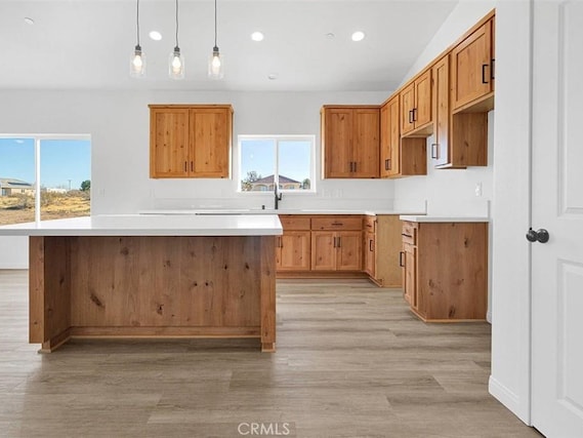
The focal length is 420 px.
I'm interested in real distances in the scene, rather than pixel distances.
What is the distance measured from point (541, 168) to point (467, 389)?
115 centimetres

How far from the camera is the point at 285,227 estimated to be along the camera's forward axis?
5.14m

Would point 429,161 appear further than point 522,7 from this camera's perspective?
Yes

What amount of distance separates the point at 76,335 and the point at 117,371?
74 cm

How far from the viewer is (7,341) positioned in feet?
9.28

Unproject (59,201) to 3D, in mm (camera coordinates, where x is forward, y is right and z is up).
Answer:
(5947, -3333, 250)

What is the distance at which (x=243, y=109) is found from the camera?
19.0ft

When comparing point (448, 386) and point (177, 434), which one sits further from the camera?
point (448, 386)

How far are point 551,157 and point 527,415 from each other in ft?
3.62

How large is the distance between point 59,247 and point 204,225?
3.23 feet

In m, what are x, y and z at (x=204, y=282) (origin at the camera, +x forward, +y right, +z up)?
(2.83, -0.60, -0.43)

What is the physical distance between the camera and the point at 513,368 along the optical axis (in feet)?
6.30

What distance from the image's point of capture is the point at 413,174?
470cm

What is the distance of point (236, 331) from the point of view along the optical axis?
9.34 ft

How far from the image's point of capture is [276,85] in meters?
5.63

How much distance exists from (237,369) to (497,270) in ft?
4.87

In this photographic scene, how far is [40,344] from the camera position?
268cm

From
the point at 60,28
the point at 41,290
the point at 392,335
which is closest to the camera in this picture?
the point at 41,290

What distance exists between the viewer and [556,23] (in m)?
1.65

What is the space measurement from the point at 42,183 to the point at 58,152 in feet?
1.67

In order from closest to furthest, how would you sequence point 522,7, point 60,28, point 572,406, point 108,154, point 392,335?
point 572,406 < point 522,7 < point 392,335 < point 60,28 < point 108,154

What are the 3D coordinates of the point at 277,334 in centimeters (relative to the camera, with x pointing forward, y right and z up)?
(300, -10, -83)
